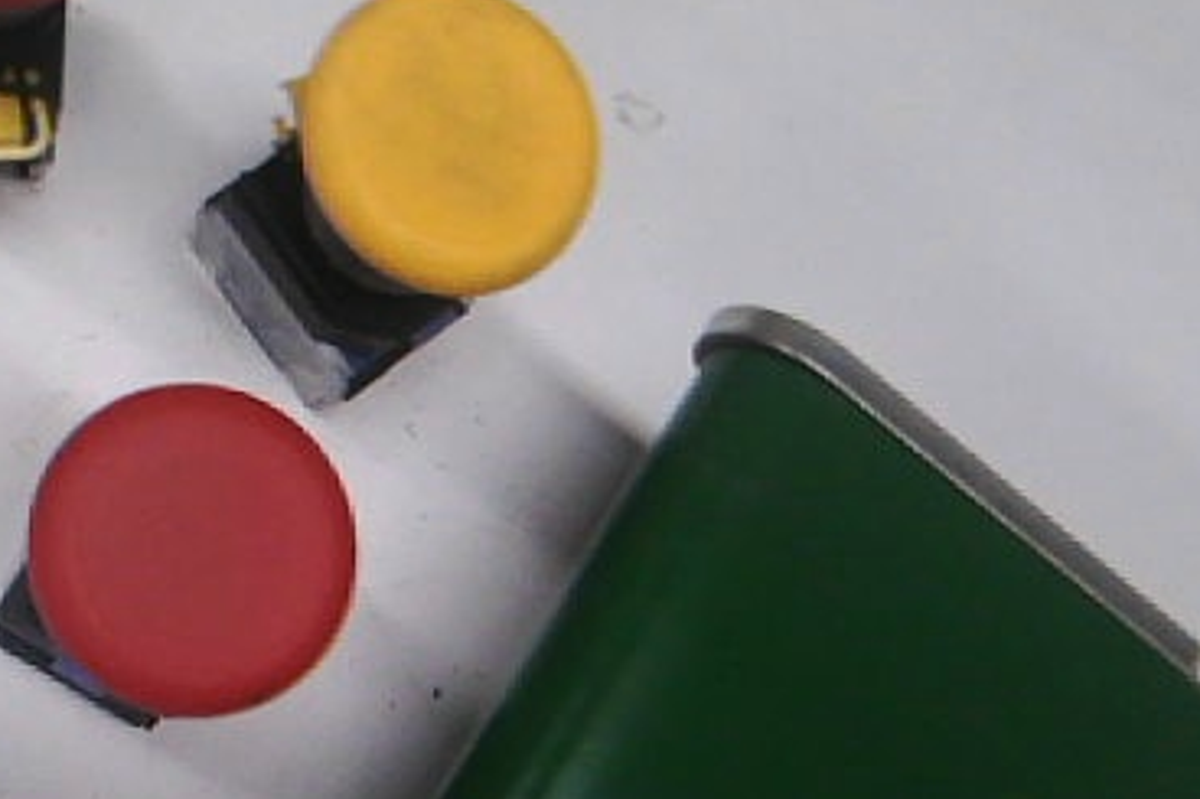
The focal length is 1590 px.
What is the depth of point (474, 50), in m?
0.20
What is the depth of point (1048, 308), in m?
0.31
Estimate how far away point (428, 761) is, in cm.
27.0
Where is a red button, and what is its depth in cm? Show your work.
Position in the image: (190, 533)
Edge pixels: (68, 445), (319, 653)
Apparent size = √((319 − 68)² + (653 − 445)²) = 326 px
Physical size ≈ 3.8 cm
Depth = focal length × physical size ÷ apparent size = 1590 × 3.8 ÷ 326 = 18.5 cm
